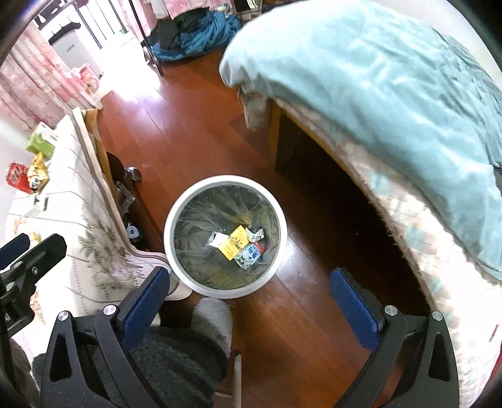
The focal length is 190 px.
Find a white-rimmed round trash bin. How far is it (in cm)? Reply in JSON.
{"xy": [218, 203], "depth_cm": 46.4}
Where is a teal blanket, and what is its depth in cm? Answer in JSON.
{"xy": [368, 80], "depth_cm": 14.6}
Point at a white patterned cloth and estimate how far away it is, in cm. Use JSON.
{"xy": [413, 225], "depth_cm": 17.2}
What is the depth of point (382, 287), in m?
0.55
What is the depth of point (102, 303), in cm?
19.7
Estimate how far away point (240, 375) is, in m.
0.42
